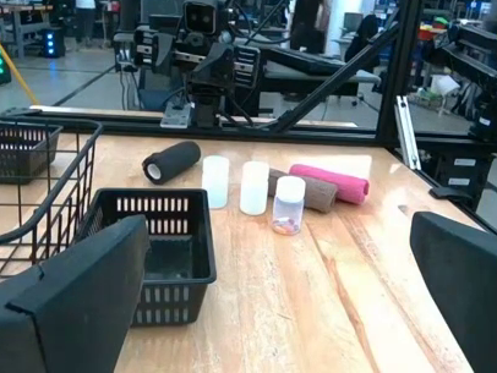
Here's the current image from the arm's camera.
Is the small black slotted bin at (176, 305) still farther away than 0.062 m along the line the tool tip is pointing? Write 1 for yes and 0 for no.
1

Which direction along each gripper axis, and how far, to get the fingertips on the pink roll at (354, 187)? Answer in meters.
The TCP reaches the pink roll at (354, 187) after a tool-frame translation of 0.135 m to the right, 0.163 m down and 0.387 m forward.

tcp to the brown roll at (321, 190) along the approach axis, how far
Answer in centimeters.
Roughly 36.8 cm ahead of the tips.

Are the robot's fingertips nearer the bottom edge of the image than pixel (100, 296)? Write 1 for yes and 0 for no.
0.

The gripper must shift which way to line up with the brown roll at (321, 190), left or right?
From what I can see, right.

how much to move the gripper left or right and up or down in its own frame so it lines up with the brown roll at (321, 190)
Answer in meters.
Shift 0.087 m to the right and 0.158 m down.

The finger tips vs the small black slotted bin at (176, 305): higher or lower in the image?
The finger tips are higher in the image.

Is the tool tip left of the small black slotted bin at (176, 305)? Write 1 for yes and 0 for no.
0

